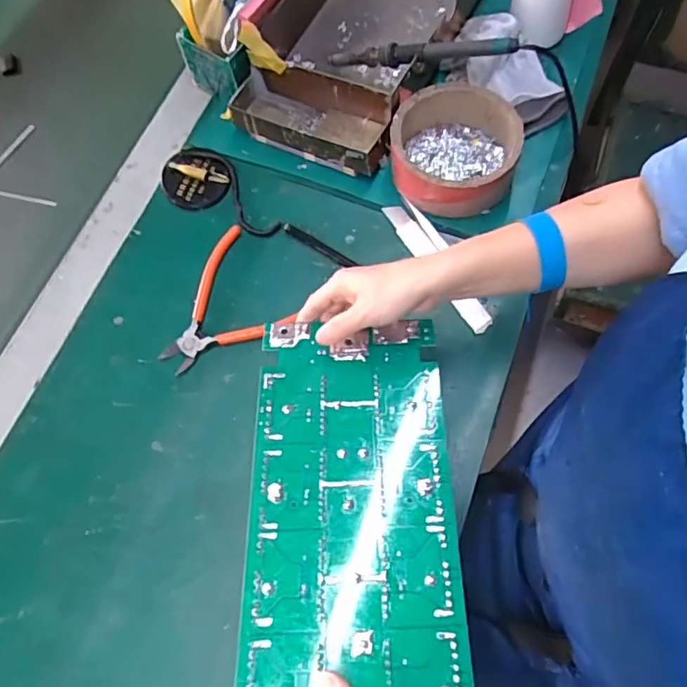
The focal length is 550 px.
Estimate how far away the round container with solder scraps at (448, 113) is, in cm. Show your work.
Edges: (457, 83), (457, 218)
True span across the line of sight ≈ 13.4 cm
Span in the image = 218 - 83 = 135 px
Depth = focal length × true span / span in the image = 550 × 13.4 / 135 = 54.6 cm
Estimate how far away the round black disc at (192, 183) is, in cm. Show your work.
Edges: (161, 181), (232, 180)
True span across the line of sight ≈ 7.3 cm
Span in the image = √((232 - 161)² + (181 - 180)²) = 71 px
Depth = focal length × true span / span in the image = 550 × 7.3 / 71 = 56.5 cm
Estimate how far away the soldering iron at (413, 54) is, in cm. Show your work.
Edges: (329, 59), (520, 49)
True span across the line of sight ≈ 18.7 cm
Span in the image = √((520 - 329)² + (59 - 49)²) = 191 px
Depth = focal length × true span / span in the image = 550 × 18.7 / 191 = 53.8 cm
